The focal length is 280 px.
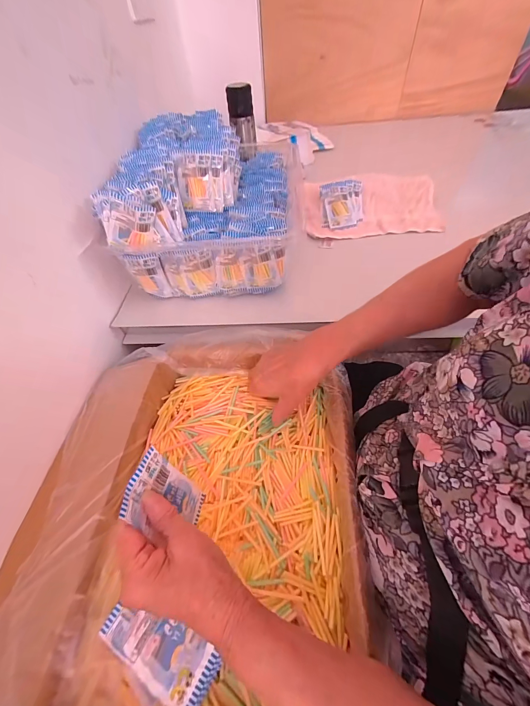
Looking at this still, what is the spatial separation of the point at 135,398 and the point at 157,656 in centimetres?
26.6

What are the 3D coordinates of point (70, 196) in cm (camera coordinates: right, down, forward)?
(-62.5, -50.2, 91.0)

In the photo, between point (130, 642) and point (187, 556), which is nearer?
point (187, 556)

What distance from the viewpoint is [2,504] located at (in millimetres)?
460

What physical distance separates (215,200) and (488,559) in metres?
0.598

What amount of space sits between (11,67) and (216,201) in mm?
638

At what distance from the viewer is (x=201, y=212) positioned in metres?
0.541

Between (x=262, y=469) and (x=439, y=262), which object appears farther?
(x=262, y=469)

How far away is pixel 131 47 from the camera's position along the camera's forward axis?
921 millimetres

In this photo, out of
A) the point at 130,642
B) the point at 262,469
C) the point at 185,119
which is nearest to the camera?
the point at 130,642

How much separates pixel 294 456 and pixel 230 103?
2.746ft

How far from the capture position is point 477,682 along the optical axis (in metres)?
0.211

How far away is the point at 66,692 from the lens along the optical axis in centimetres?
23.1

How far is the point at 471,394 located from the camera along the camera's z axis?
0.218 metres

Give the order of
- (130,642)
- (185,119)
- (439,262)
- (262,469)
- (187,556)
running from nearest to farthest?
(187,556)
(130,642)
(439,262)
(262,469)
(185,119)

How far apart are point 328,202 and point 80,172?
2.520 ft

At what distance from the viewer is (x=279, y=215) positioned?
1.766ft

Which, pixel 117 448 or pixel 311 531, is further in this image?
pixel 117 448

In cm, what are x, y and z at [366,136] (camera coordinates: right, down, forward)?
(45.6, -97.3, 127.3)

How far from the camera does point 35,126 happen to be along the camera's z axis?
76.2cm

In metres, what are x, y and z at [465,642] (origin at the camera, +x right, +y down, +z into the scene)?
(0.153, 0.222, 0.217)

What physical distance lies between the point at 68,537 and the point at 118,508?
51 mm

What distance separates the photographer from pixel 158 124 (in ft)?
1.977
